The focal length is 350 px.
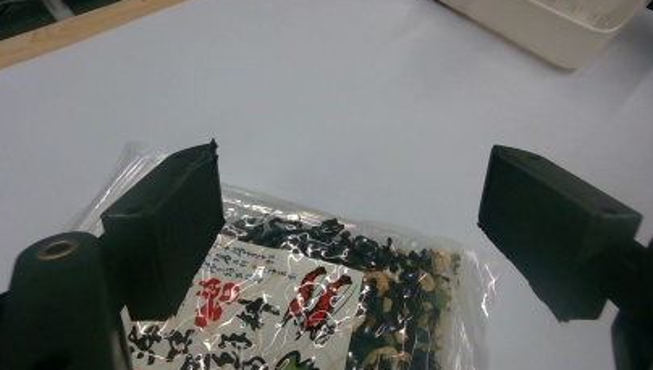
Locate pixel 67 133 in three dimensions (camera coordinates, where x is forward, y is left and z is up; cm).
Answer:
(27.4, 20.3, 4.0)

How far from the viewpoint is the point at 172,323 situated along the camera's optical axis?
0.599 feet

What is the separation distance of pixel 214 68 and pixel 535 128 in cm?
30.2

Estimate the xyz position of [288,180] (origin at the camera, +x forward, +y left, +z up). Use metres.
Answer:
(0.265, 0.029, 0.004)

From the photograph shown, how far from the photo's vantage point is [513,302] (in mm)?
227

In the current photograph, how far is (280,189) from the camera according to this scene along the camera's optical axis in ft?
0.853

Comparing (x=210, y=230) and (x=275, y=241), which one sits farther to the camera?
(x=275, y=241)

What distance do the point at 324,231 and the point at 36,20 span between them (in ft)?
5.748

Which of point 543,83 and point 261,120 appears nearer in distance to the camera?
point 261,120

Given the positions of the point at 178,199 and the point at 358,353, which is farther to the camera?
the point at 358,353

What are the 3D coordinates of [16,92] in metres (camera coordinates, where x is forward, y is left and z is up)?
(0.293, 0.258, 0.077)

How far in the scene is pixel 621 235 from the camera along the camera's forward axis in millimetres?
69

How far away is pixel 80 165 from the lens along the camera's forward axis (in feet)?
0.846

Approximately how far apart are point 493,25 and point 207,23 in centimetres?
31.0

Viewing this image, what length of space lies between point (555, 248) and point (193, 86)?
0.308 m

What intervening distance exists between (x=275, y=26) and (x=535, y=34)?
0.271 m

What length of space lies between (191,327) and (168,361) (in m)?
0.018

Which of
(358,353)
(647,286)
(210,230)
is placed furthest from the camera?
(358,353)

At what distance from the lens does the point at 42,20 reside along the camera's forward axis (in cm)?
138.0

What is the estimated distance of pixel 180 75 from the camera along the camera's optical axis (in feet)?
1.050

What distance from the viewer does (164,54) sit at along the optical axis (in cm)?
33.4

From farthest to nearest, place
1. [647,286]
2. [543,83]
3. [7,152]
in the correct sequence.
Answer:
[543,83]
[7,152]
[647,286]

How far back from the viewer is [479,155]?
29.4 cm
